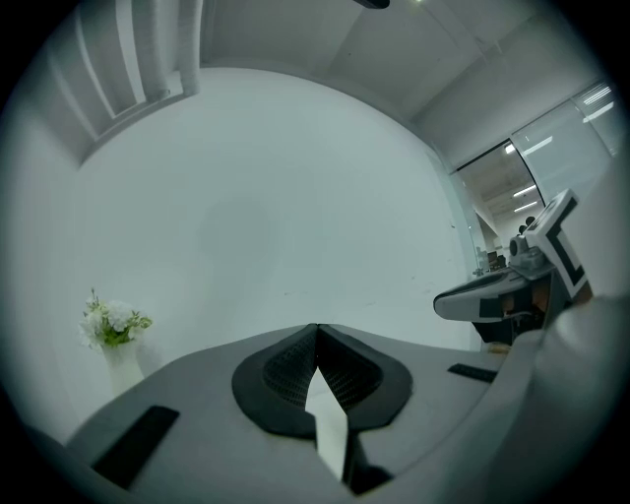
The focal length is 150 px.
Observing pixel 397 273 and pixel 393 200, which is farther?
pixel 393 200

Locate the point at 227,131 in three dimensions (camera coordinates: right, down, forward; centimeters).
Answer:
(-33.5, -46.1, 42.6)

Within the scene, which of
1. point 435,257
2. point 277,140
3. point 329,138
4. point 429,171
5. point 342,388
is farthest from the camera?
point 429,171

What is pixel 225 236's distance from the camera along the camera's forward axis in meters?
0.359

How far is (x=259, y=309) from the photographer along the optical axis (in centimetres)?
34.8

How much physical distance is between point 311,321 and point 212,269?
29.5 cm

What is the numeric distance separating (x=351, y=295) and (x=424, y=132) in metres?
2.514

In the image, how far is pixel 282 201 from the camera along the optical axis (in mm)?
440

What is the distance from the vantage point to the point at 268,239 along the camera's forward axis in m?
0.398

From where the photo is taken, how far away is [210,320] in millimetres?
298

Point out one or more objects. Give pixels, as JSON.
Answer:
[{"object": "vase", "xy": [122, 366]}]

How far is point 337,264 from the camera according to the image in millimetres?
456

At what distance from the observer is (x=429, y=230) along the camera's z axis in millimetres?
720

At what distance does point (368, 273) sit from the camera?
1.609 ft

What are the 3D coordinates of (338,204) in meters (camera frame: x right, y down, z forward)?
(0.080, -0.170, 0.514)

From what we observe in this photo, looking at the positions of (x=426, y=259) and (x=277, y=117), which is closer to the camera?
(x=277, y=117)

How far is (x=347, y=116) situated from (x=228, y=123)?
2.331 feet

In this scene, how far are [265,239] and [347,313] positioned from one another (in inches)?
12.85
